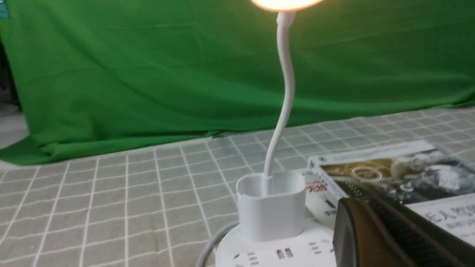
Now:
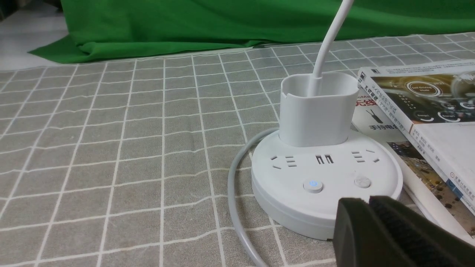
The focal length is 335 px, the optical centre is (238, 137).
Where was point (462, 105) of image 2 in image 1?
[403, 187]
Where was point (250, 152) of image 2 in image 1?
[214, 249]
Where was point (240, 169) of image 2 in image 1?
[206, 266]
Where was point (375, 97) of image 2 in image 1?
[326, 183]
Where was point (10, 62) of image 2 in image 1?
out of view
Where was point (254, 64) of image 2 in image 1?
[214, 154]
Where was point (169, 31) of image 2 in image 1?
[132, 127]
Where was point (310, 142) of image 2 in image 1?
[270, 236]
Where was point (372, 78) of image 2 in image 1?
[321, 166]
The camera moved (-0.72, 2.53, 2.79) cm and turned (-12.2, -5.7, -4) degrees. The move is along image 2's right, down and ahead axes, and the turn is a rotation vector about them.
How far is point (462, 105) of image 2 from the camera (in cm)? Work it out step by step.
In image 1: (403, 187)
Lens distortion: small
Without the rotation = (403, 187) rotated by (12.2, 5.7, 4) degrees = (443, 129)
Shift in y = 129 - 105 = 24 px
Pixels from centre = 129 - 137 = -8 px
Depth = (focal length * move down - pixels from centre * move ahead) / shift = (335 * 2.53 - (-8) * 2.79) / 24 = (847.55 - (-22.32)) / 24 = 869.87 / 24 = 36.2 cm
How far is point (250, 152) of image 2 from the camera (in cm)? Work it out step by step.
In image 1: (214, 249)
Lens distortion: small
Without the rotation = (214, 249) rotated by (12.2, 5.7, 4) degrees = (243, 173)
Shift in y = 173 - 152 = 21 px
Pixels from centre = 173 - 137 = 36 px
Depth = (focal length * move down - pixels from centre * move ahead) / shift = (335 * 2.53 - 36 * 2.79) / 21 = (847.55 - 100.44) / 21 = 747.11 / 21 = 35.6 cm
